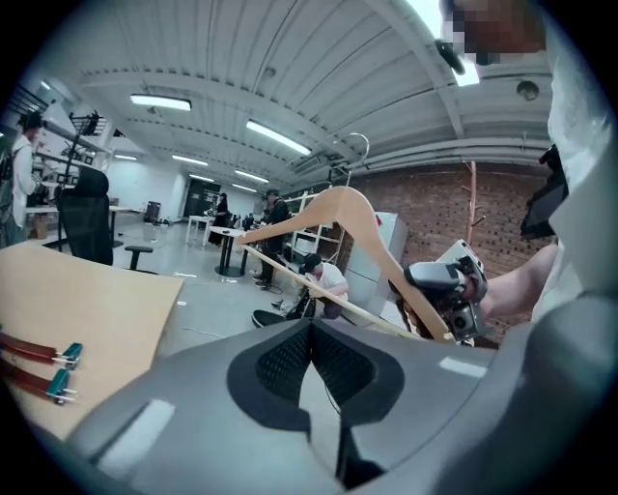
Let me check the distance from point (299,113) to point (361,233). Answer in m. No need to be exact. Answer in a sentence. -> A string stretched from point (299,113) to point (361,233) would measure 2.7 meters.
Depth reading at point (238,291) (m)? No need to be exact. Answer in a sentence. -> The camera sees point (238,291) at a depth of 1.9 meters.
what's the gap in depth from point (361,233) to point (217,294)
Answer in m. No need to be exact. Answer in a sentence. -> Behind point (361,233), at a greater camera distance, sits point (217,294), by 1.5 meters.
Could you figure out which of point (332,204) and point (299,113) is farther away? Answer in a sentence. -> Of point (332,204) and point (299,113), the camera is farther from point (299,113).
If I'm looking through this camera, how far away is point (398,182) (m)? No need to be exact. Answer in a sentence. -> The camera's distance to point (398,182) comes out to 2.1 meters.
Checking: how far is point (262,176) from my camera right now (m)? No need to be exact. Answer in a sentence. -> The distance between the lens and point (262,176) is 4.5 meters.
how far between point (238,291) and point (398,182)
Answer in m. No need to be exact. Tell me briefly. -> Straight-line distance, point (238,291) to point (398,182): 3.0 meters.
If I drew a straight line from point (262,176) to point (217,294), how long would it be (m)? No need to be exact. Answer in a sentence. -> The distance from point (262,176) to point (217,294) is 4.1 meters.
